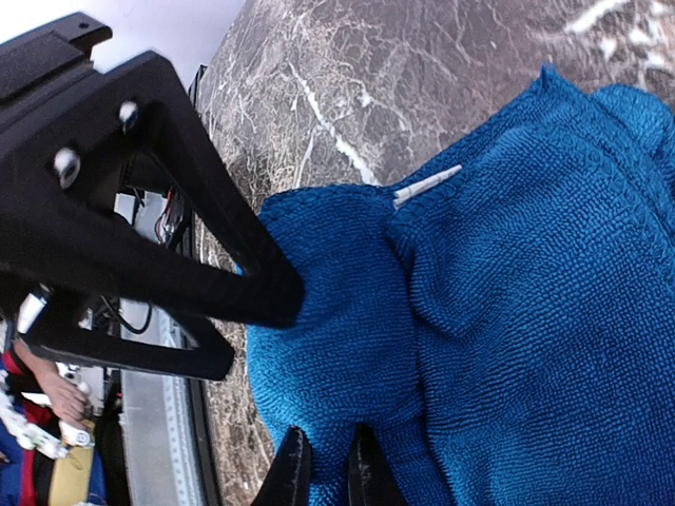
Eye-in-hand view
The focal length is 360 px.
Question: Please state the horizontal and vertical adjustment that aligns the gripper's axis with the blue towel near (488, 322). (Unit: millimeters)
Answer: Right by 40 mm, then up by 36 mm

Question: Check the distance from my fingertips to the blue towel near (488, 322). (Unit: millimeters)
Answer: Approximately 54 mm

